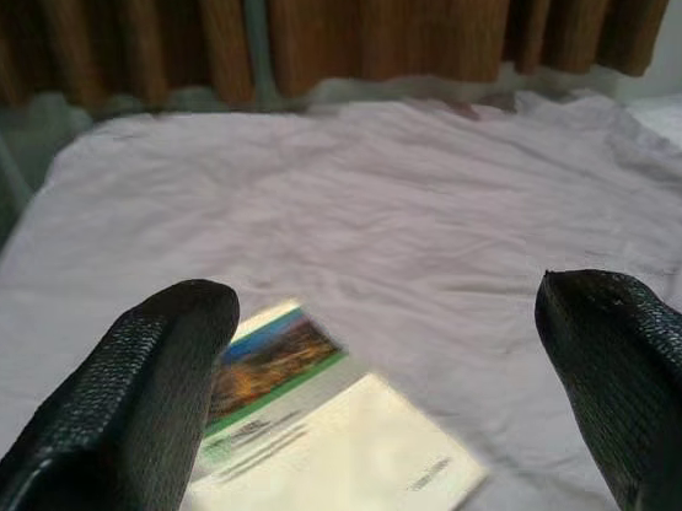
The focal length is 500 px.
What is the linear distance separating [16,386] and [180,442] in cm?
49.8

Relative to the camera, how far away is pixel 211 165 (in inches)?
35.45

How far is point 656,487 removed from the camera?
0.065 metres

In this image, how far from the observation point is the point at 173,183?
847 millimetres

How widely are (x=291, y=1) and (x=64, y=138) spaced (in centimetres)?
56.1

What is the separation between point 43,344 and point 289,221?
354 mm

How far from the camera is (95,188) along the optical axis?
2.749 ft

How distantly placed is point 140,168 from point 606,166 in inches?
33.96

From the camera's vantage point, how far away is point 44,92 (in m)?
1.004

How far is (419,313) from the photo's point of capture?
573 mm

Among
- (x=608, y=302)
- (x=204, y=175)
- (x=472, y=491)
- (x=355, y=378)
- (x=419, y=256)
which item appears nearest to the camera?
(x=608, y=302)

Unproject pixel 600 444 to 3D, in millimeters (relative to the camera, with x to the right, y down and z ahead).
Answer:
(42, 30, 79)

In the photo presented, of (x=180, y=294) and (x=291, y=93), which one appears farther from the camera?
(x=291, y=93)

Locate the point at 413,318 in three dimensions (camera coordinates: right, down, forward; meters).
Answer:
(0.083, 0.073, 0.566)

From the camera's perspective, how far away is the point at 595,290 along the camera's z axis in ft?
0.266

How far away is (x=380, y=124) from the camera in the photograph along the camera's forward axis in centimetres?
107.0

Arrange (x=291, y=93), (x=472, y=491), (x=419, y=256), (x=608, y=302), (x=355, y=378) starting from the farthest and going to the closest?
(x=291, y=93), (x=419, y=256), (x=355, y=378), (x=472, y=491), (x=608, y=302)

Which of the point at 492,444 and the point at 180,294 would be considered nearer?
the point at 180,294

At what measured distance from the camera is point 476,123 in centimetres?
110.7

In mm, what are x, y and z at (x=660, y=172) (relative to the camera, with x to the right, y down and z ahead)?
(580, -150, 882)

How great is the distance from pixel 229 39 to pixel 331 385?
736mm

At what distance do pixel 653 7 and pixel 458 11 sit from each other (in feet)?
1.523

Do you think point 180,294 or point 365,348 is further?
point 365,348
